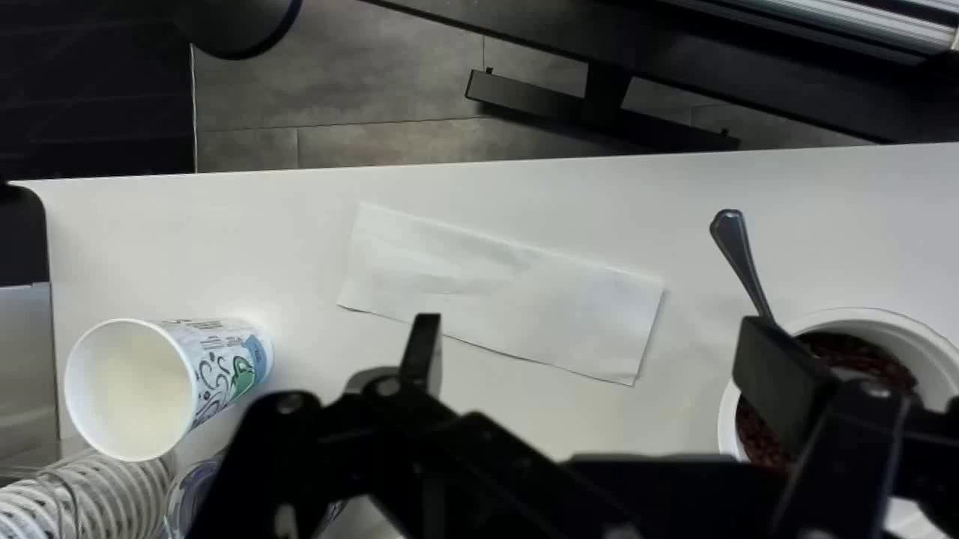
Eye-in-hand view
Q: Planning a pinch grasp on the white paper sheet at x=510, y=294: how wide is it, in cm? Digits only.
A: 8.2
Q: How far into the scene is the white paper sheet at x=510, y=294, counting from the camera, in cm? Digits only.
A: 40.3
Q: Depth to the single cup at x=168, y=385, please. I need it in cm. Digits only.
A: 40.3
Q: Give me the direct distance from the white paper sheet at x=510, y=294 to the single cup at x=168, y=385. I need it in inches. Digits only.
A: 10.2
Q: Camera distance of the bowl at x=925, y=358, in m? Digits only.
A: 0.324
